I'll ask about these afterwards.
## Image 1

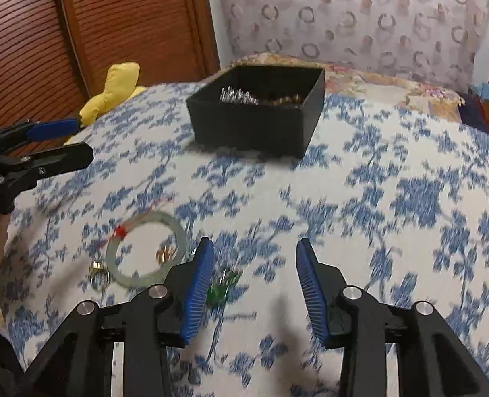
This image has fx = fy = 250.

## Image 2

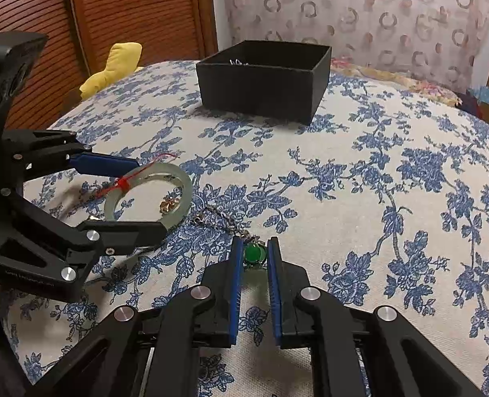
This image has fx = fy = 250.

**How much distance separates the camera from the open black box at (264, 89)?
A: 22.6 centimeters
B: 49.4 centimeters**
A

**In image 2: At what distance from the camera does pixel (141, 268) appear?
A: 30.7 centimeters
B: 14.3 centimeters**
B

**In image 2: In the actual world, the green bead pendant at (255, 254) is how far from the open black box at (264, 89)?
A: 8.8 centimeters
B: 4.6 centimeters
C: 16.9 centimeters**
C

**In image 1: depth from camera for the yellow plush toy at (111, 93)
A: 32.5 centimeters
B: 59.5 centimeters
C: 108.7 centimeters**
B

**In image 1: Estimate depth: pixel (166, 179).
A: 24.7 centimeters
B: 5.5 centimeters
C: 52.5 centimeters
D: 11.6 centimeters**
A

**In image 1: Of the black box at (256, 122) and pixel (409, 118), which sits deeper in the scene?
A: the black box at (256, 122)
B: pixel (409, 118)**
B

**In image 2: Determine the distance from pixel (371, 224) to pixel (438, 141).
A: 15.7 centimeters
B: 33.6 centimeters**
A

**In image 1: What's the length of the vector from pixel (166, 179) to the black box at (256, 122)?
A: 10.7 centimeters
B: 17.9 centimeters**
A

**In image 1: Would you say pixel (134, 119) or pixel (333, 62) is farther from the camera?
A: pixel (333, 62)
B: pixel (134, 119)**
A

